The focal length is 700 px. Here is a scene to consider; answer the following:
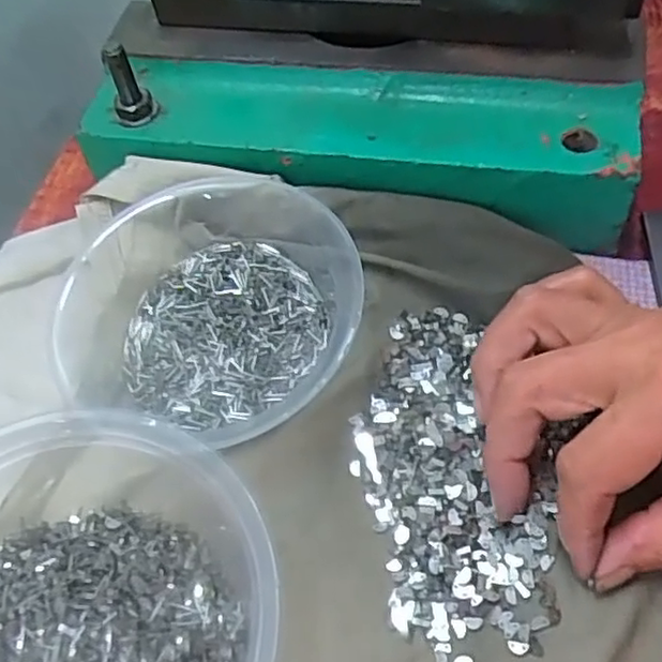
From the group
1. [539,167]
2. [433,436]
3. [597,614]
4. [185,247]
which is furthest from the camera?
[185,247]

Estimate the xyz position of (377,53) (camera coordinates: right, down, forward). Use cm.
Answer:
(2.2, -13.2, 33.1)

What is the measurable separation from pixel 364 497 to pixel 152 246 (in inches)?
6.14

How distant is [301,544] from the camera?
258 millimetres

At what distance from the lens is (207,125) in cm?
33.2

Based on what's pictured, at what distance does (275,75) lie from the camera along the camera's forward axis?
1.108 ft

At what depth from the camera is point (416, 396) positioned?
0.916 ft

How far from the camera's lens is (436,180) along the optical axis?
12.30 inches

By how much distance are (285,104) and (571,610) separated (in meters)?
0.245

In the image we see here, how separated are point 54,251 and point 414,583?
0.234m

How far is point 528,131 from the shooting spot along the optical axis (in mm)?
309

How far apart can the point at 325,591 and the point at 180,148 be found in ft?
0.681

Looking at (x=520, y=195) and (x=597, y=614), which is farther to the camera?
(x=520, y=195)

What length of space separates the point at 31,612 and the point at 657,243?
0.975ft

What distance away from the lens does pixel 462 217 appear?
0.992 feet

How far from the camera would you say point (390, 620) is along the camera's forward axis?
241 millimetres

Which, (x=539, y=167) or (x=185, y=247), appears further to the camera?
(x=185, y=247)

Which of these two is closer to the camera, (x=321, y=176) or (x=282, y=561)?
(x=282, y=561)

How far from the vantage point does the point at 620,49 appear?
0.311 m

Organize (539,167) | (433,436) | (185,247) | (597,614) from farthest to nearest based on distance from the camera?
(185,247)
(539,167)
(433,436)
(597,614)

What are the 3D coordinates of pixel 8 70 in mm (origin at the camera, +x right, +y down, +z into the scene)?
(-271, -219, 586)

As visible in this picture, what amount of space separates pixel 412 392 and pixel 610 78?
0.165 metres

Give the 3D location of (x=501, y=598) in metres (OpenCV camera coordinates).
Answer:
(0.059, 0.092, 0.240)
